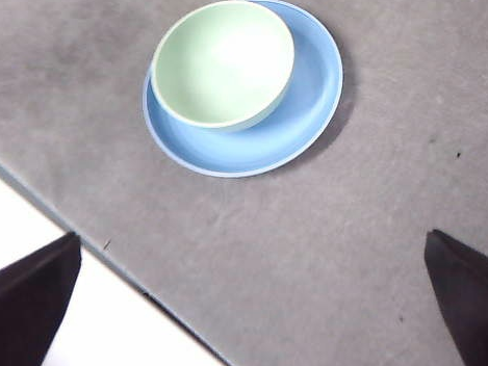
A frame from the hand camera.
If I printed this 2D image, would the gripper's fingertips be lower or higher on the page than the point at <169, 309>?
Higher.
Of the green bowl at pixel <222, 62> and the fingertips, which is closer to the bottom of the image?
The fingertips.
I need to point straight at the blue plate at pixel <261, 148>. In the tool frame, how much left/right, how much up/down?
Right 0.8 cm, down 10.2 cm.
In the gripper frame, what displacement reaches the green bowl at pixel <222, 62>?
Left 3.2 cm, down 3.4 cm, forward 37.1 cm.
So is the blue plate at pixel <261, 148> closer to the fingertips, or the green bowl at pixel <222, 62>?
The blue plate.
